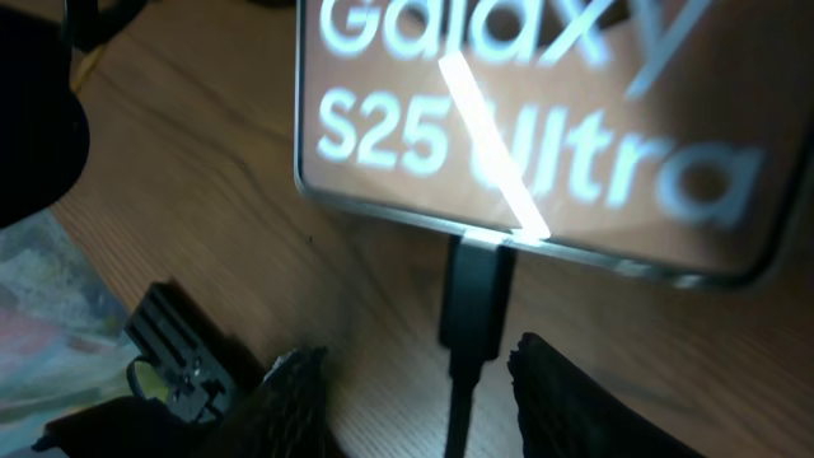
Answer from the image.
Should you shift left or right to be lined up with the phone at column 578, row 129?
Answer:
right
